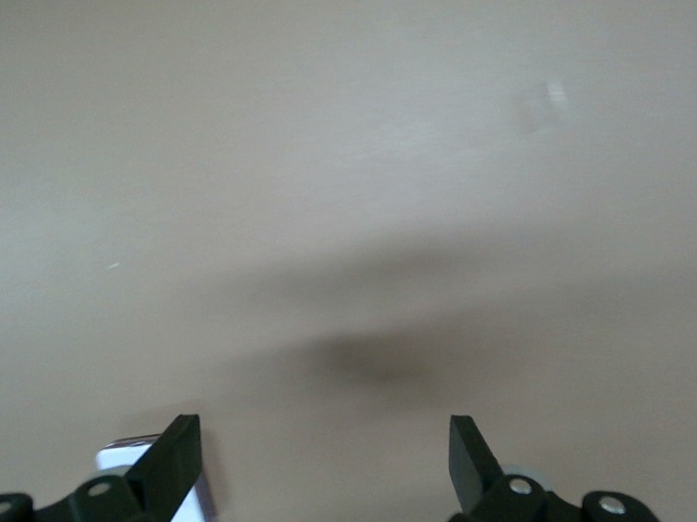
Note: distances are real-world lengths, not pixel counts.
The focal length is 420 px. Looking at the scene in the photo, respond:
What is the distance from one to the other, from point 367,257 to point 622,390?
203 mm

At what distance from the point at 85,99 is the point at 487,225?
297mm

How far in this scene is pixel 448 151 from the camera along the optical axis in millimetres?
281

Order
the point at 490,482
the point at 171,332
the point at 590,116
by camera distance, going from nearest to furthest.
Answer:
the point at 490,482 → the point at 590,116 → the point at 171,332

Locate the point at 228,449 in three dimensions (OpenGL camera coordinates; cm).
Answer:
(-9.8, -14.6, -33.2)

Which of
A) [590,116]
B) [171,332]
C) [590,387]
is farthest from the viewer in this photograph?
[171,332]

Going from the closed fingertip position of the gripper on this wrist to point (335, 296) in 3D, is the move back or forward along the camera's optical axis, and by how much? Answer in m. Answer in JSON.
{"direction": "forward", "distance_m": 0.140}

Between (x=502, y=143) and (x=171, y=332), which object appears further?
(x=171, y=332)

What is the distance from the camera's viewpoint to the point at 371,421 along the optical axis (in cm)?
31.6

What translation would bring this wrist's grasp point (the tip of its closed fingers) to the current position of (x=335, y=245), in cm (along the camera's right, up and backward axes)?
(-0.1, 7.7, -13.4)

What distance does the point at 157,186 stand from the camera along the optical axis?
0.304 m

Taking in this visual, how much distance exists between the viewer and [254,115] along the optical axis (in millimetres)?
289

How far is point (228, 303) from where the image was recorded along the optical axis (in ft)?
1.027

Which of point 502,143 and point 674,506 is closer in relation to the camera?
point 502,143

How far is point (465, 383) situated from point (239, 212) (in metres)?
0.204

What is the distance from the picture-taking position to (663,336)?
0.939 ft

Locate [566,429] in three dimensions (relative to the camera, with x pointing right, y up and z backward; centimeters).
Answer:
(15.5, -11.8, -30.3)

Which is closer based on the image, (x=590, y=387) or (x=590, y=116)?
(x=590, y=116)

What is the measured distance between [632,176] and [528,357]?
0.453 ft

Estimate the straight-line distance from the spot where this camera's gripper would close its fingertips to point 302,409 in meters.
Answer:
0.165

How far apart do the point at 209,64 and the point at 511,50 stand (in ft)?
0.656

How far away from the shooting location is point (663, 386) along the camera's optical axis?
291 mm

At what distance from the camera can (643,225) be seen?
27.6cm

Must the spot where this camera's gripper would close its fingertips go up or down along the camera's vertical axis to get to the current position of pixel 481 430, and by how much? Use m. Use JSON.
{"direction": "down", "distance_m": 0.059}

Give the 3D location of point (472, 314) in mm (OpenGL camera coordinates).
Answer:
(85, -34, -297)

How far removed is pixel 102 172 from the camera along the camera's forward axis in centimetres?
30.6

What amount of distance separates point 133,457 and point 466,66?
37.3cm
